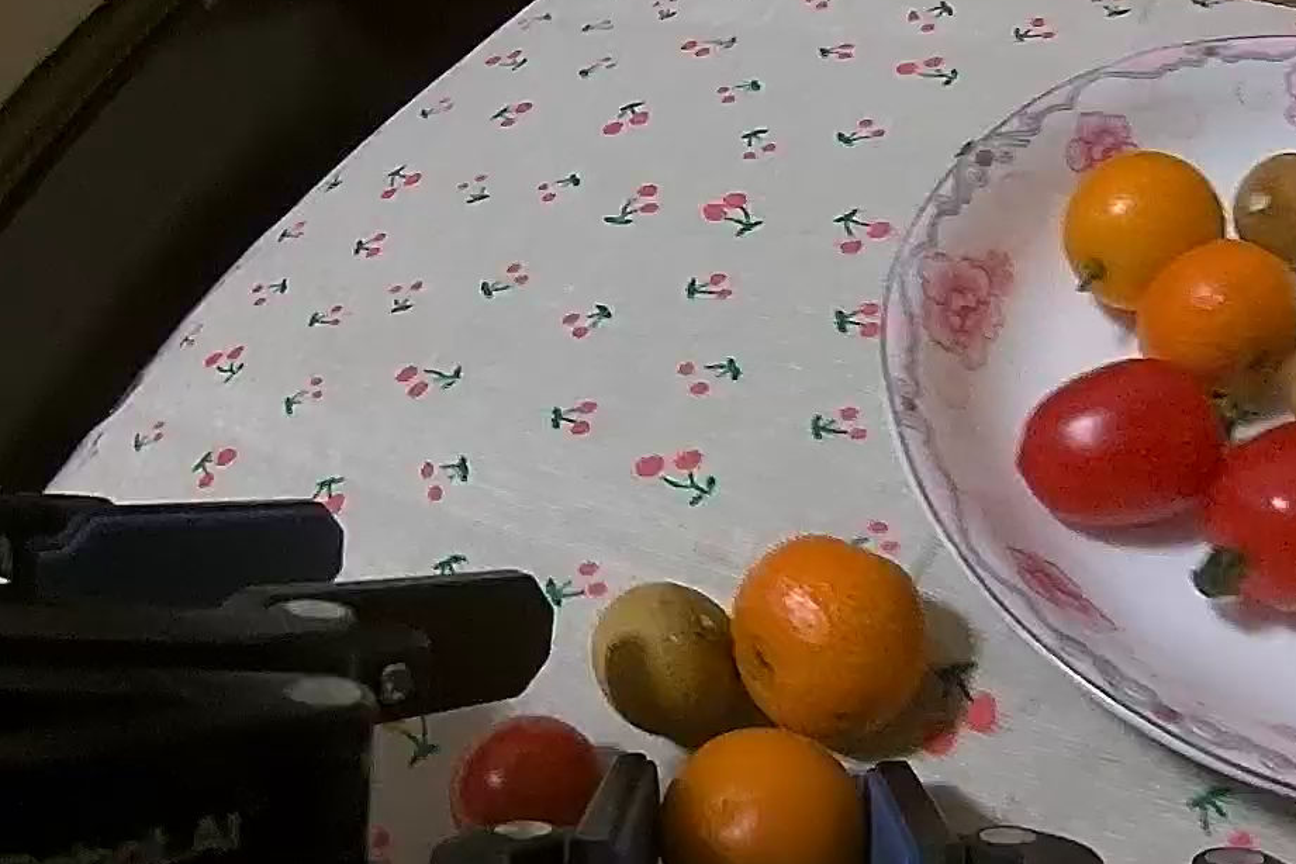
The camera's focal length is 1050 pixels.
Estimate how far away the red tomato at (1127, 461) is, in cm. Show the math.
Actual span ≈ 2.9 cm
Edges: (1083, 373), (1157, 521)
Span in the image = sqrt((1157 - 1083)^2 + (521 - 373)^2) = 165 px
Depth = focal length * actual span / span in the image = 1050 * 2.9 / 165 = 18.5 cm
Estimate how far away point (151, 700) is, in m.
0.077
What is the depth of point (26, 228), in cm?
28.4
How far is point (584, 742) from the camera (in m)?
0.178
